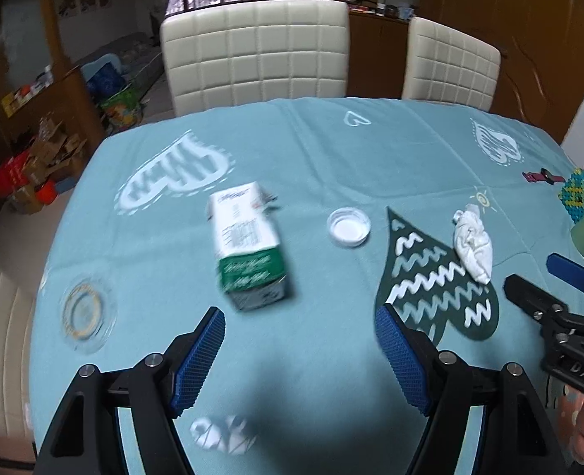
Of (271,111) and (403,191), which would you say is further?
(271,111)

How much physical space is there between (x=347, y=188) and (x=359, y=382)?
19.9cm

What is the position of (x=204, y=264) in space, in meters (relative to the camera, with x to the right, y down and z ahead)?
(-0.080, 0.024, 0.222)

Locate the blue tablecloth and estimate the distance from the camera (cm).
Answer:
[342,159], 30.8 cm

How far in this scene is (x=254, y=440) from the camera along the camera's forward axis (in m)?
0.137

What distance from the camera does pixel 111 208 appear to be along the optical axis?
26.7 centimetres

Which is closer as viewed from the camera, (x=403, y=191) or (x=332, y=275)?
(x=332, y=275)

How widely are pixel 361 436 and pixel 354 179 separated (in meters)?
0.260

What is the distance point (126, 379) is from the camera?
0.208ft

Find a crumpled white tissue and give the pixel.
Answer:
[474,244]

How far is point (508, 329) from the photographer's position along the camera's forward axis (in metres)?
0.172

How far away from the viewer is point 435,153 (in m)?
0.328

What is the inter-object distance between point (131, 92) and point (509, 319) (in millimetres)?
2730

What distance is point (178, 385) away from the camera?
6.3 cm

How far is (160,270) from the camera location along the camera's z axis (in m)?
0.218

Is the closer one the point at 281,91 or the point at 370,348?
the point at 370,348

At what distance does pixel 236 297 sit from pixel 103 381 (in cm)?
12.0

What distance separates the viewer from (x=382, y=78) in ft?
1.779

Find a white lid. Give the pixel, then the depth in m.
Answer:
(349, 227), 0.236 m

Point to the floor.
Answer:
[15, 242]

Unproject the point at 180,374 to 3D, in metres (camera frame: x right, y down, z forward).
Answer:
(-0.036, 0.044, 0.067)
